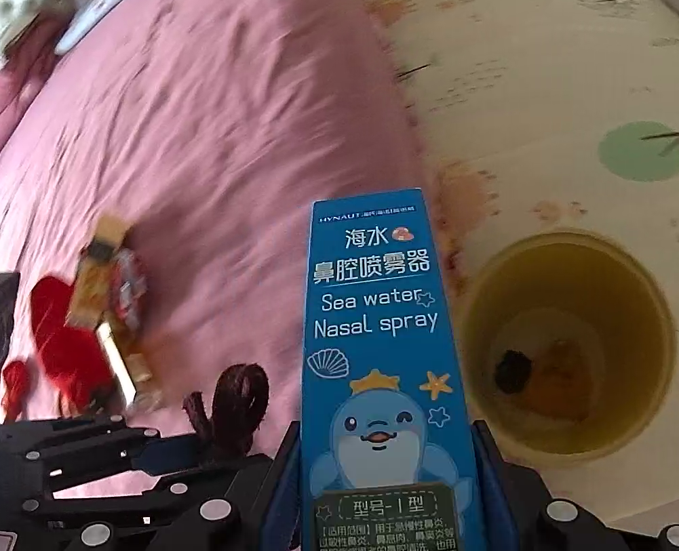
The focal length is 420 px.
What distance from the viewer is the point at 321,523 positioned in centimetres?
9.0

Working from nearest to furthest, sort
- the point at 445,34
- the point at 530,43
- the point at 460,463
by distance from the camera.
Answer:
the point at 460,463, the point at 530,43, the point at 445,34

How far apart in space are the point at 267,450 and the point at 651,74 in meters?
1.098

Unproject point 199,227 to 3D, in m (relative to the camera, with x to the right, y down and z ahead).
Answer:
(-0.134, -0.048, 0.384)

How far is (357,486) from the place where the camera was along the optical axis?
0.095 meters

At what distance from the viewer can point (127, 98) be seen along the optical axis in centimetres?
58.9

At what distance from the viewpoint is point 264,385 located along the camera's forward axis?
0.179 meters

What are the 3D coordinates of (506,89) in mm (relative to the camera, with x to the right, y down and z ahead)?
(380, -457, 866)

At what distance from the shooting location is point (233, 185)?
1.251 ft

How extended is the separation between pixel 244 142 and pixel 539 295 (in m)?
0.511

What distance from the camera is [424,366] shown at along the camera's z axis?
11.4 cm

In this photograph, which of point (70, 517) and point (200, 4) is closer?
point (70, 517)

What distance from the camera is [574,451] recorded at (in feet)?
1.315

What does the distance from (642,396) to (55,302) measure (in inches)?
29.03

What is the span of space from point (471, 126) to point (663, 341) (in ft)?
2.137

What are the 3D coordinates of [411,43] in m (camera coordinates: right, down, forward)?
(0.182, -0.665, 1.039)

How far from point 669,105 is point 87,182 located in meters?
1.163

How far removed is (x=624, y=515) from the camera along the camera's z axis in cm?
51.0

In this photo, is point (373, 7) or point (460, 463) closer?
point (460, 463)

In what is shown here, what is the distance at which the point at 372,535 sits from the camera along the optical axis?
0.086 m

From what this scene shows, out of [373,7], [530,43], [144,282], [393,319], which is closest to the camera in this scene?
[393,319]

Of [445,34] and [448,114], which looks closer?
[448,114]

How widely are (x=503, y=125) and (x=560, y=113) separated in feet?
0.451
